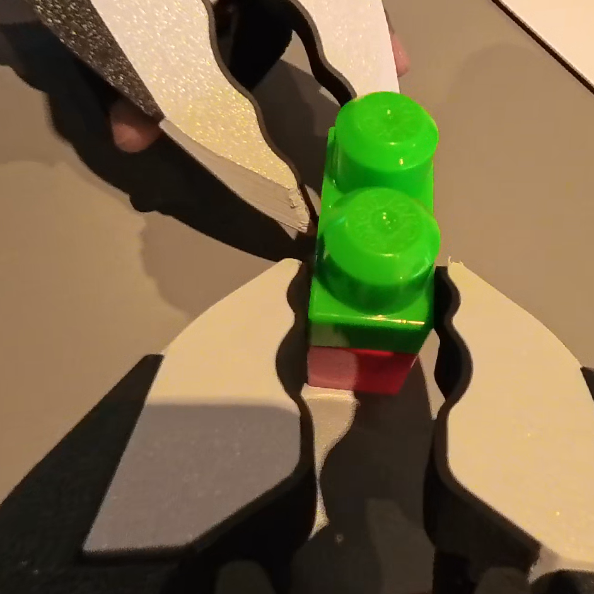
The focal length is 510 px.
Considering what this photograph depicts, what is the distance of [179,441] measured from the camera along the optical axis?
80mm

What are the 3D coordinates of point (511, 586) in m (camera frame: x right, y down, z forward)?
(0.025, 0.034, 0.056)

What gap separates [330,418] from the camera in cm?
16.9

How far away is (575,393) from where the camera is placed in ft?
0.268

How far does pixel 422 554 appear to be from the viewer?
0.489ft

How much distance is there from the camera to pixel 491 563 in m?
0.066

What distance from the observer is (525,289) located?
18.8 cm

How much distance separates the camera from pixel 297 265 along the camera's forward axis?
123mm

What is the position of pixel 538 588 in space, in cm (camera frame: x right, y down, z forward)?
(3.1, 3.7, 6.0)

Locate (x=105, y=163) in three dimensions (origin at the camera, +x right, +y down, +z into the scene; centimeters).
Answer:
(-7.4, -5.3, 22.0)

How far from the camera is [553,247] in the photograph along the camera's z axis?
196mm

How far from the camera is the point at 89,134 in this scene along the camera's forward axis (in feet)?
0.744
